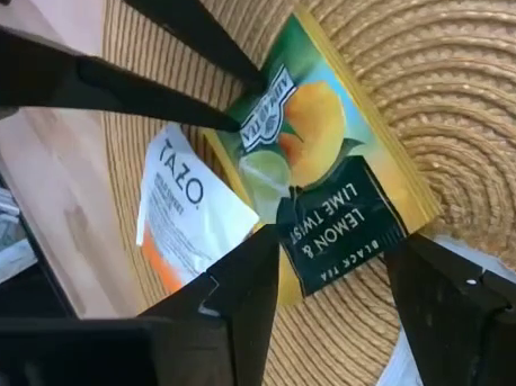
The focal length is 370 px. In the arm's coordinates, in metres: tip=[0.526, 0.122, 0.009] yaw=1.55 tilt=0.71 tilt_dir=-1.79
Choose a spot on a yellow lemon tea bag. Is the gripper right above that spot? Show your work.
Yellow lemon tea bag: pixel (321, 170)
Spot straight below the gripper: (341, 245)
Gap right in the picture ≈ -0.007 m
Gap up in the picture ≈ 0.022 m
Picture right, in the arm's axes = (cos(yaw), sin(yaw)) = (cos(1.55), sin(1.55)) = (0.021, 1.000)
Picture up, in the arm's axes = (-sin(yaw), cos(yaw)) = (-1.000, 0.021)
Move = gap right × picture right + gap up × picture up = -0.007 × (0.021, 1.000) + 0.022 × (-1.000, 0.021) = (-0.022, -0.007) m
Goal = tip + move = (0.526, 0.122) + (-0.022, -0.007) = (0.504, 0.115) m
Distance to move = √((-0.022)² + (-0.007)²) = 0.023 m
Lined up (within 0.02 m)? 0.023 ≥ 0.02, so no
